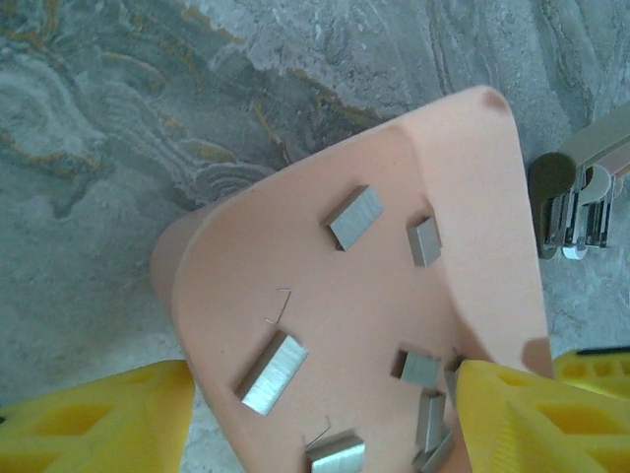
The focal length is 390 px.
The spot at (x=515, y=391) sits seven centimetres from the camera.
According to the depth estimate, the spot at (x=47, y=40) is nine centimetres from the camera.
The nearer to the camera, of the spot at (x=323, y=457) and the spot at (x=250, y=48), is the spot at (x=250, y=48).
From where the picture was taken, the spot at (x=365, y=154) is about fifteen centimetres away.
